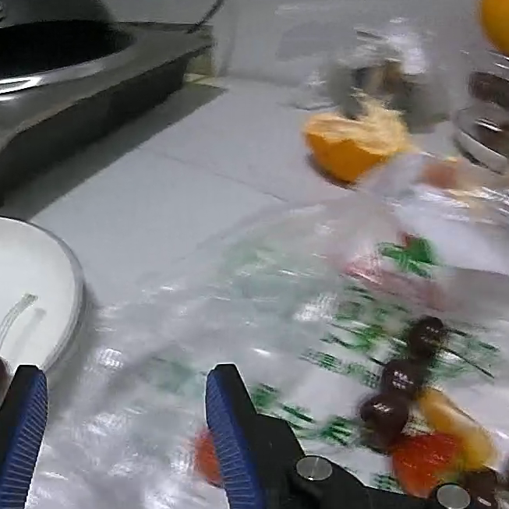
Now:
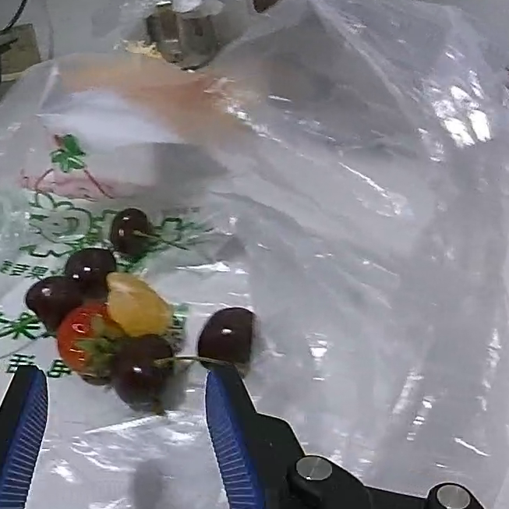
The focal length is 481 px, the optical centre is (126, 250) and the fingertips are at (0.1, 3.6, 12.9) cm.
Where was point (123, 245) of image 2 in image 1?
[423, 353]
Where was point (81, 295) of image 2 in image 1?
[409, 412]
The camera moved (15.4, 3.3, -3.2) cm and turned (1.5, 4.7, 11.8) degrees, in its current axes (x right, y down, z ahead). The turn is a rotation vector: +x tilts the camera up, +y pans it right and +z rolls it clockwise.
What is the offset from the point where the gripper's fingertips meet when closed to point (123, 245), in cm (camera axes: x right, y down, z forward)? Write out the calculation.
Same point in image 1: (423, 353)
Lens distortion: too large to triangulate
Depth ≈ 26.8 cm
Right of the camera = (x - centre x) * depth / focal length = (123 - 126) * 26.8 / 481 = -0.2 cm
Down from the camera = (y - centre y) * depth / focal length = (245 - 250) * 26.8 / 481 = -0.3 cm
Offset = (right, down, depth) - fingertips = (-0.2, -0.3, 26.8) - (0.1, 3.6, 12.9) = (-0.3, -3.9, 13.9) cm
Between the fingers? no
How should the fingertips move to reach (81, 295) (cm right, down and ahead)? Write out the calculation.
Same point in image 1: (409, 412)
Lens distortion: too large to triangulate
Depth ≈ 23.2 cm
Right of the camera = (x - centre x) * depth / focal length = (81 - 126) * 23.2 / 481 = -2.2 cm
Down from the camera = (y - centre y) * depth / focal length = (295 - 250) * 23.2 / 481 = 2.2 cm
Offset = (right, down, depth) - fingertips = (-2.2, 2.2, 23.2) - (0.1, 3.6, 12.9) = (-2.3, -1.4, 10.3) cm
Between the fingers? no
